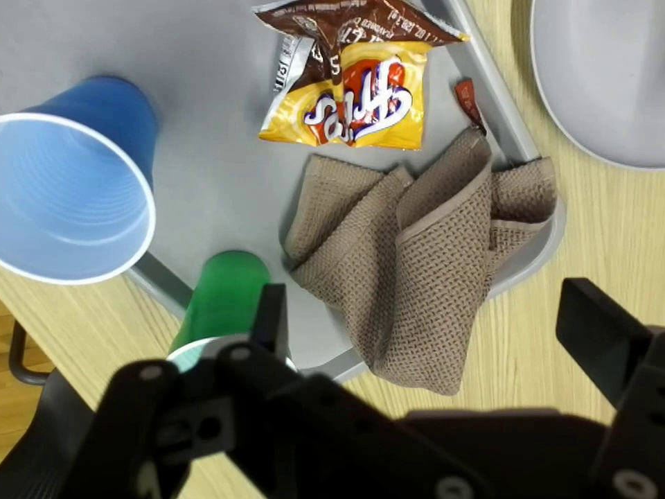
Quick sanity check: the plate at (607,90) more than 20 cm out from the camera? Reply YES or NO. YES
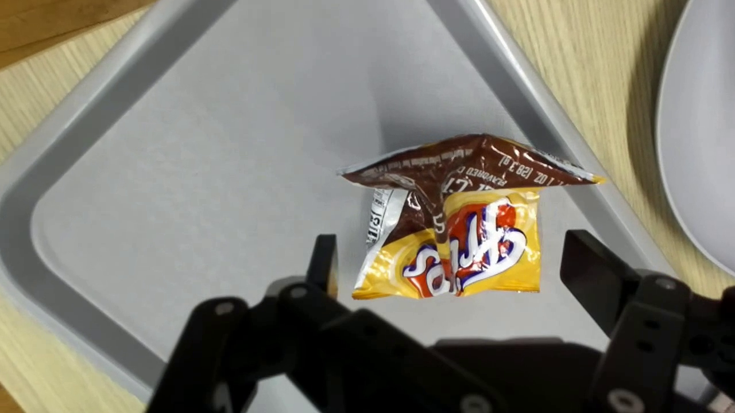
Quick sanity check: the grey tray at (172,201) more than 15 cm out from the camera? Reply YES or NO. YES
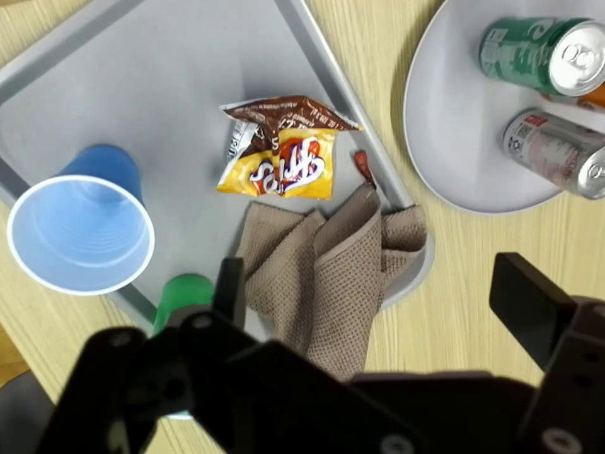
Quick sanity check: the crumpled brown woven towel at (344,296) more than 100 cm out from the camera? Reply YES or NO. NO
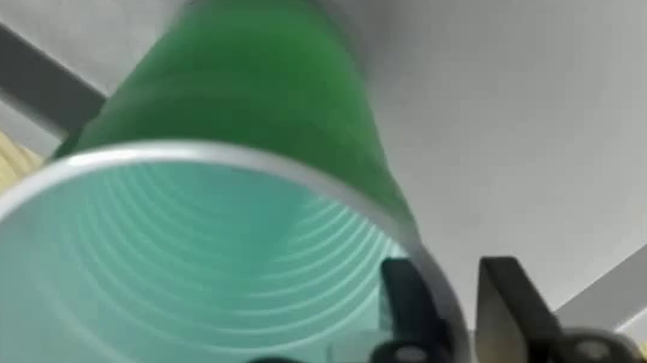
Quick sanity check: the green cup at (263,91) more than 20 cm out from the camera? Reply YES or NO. NO
